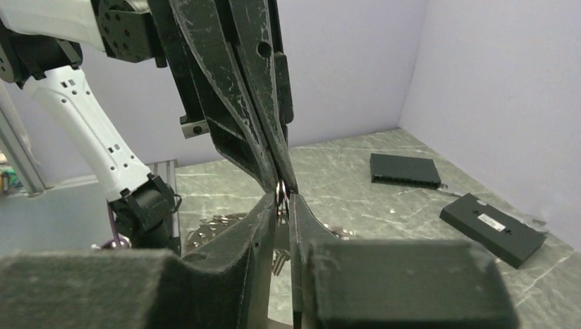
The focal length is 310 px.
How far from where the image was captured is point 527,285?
0.507 meters

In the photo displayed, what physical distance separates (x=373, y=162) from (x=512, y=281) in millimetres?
376

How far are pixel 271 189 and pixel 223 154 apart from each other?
0.188 ft

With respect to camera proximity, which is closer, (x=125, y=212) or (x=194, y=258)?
(x=194, y=258)

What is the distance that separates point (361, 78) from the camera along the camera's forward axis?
86.9 cm

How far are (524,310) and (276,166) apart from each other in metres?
0.540

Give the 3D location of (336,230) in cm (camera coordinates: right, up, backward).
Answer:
(9.2, -13.2, -61.0)

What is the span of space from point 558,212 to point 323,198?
1.539ft

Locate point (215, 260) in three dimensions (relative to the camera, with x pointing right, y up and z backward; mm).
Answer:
(-17, -22, -71)

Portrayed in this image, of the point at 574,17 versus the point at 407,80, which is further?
the point at 407,80

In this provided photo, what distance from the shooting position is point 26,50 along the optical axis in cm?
38.3

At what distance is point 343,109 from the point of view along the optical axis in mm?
906

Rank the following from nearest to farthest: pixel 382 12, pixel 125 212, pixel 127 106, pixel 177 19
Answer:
1. pixel 177 19
2. pixel 125 212
3. pixel 127 106
4. pixel 382 12

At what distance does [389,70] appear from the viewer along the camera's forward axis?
0.889 m

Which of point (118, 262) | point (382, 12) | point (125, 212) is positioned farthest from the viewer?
point (382, 12)

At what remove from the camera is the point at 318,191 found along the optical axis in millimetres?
712

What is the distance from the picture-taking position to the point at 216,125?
0.637 feet

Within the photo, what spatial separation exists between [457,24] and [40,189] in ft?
3.489

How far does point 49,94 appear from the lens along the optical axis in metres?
0.405

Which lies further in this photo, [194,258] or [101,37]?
[101,37]

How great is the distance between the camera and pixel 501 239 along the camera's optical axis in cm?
56.2

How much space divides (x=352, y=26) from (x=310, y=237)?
2.609ft

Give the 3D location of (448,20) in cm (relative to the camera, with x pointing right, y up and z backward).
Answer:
(40.3, 36.7, -76.4)
